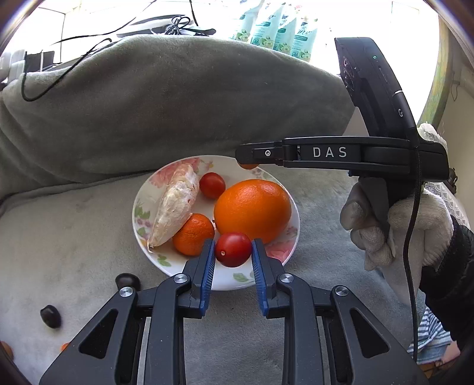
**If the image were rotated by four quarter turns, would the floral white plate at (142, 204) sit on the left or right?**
left

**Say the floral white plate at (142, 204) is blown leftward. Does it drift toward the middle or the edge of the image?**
the edge

